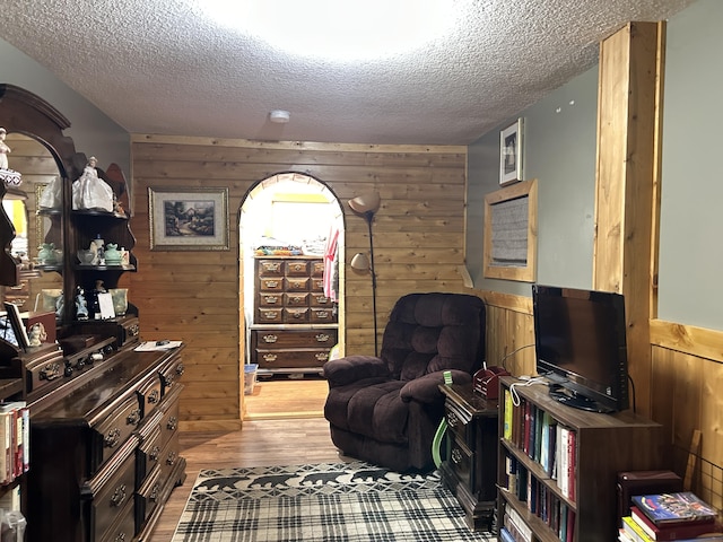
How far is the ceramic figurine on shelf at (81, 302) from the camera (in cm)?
266.6
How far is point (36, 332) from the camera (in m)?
1.994
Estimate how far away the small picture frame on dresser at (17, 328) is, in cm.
189.1
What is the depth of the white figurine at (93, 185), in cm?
260.7
